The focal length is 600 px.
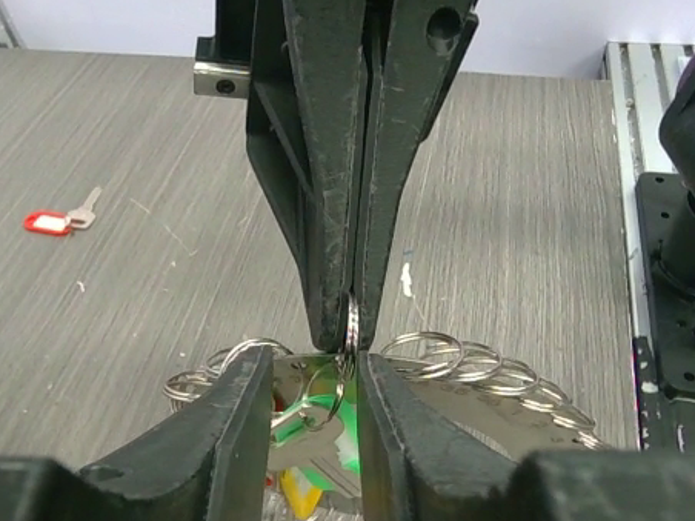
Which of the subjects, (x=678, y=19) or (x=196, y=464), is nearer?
(x=196, y=464)

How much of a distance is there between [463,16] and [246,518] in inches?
4.47

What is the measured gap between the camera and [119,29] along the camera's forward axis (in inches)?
28.62

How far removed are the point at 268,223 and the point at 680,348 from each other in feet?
0.999

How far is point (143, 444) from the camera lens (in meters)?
0.082

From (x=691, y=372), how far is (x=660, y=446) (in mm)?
52

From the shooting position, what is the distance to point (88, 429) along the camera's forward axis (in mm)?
371

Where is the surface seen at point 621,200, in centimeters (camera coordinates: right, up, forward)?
(21.6, 4.7, 48.6)

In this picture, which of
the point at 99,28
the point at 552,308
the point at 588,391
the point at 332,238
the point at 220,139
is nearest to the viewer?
the point at 332,238

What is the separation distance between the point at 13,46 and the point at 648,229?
77.1 cm

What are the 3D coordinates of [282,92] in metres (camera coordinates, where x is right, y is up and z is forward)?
(-0.018, 0.046, 0.169)

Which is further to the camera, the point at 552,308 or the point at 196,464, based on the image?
the point at 552,308

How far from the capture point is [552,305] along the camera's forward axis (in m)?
0.418

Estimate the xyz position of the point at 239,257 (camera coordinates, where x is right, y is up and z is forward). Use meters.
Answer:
(-0.084, 0.002, 0.466)

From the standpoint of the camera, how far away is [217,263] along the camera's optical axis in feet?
1.516

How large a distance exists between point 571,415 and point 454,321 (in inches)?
10.04

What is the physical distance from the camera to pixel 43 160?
1.853ft

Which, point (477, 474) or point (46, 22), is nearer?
point (477, 474)

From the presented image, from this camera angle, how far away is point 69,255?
1.567 feet

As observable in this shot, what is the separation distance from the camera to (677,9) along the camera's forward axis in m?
0.604

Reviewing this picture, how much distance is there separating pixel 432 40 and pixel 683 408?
0.317 meters

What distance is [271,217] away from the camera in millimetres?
494

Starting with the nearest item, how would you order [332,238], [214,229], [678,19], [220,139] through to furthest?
[332,238], [214,229], [220,139], [678,19]
